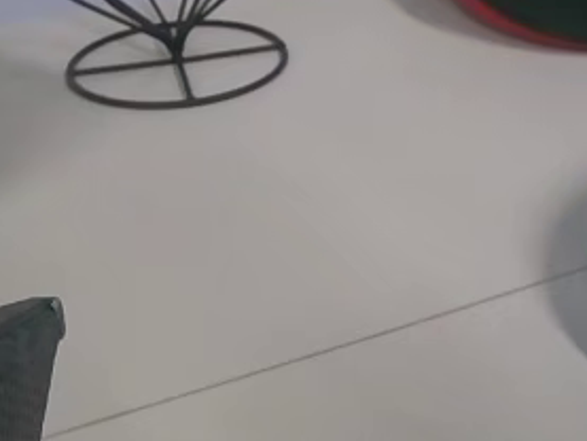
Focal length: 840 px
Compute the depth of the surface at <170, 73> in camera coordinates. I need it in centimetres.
47.2 centimetres

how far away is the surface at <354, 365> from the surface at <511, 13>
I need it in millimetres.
296 millimetres

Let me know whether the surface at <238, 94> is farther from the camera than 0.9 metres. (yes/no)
No

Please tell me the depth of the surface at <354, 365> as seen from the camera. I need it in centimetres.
25.9 centimetres

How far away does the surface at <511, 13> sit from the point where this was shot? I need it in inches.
19.1 inches

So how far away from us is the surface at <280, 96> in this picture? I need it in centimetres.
44.0 centimetres

